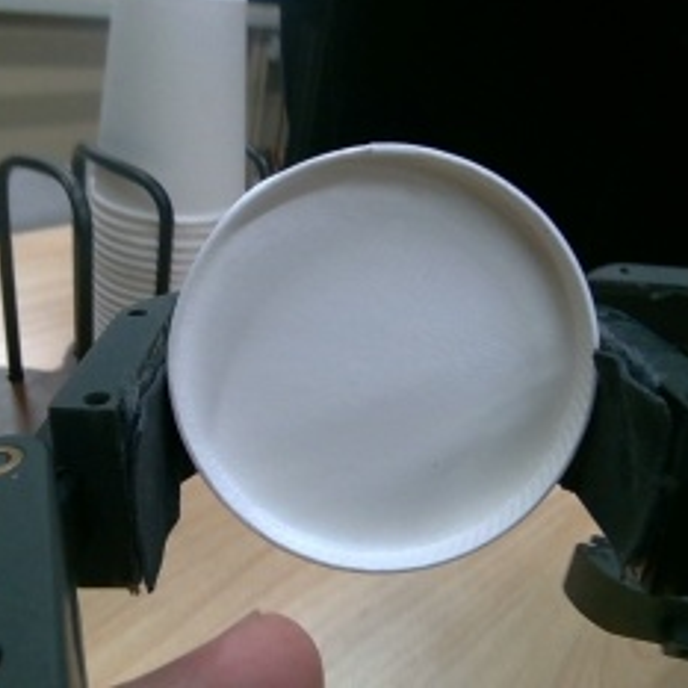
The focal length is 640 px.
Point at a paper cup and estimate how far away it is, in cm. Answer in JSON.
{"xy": [385, 320], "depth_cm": 9.1}
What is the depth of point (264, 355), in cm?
9.1
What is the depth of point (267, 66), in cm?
183.2
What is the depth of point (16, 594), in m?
0.052
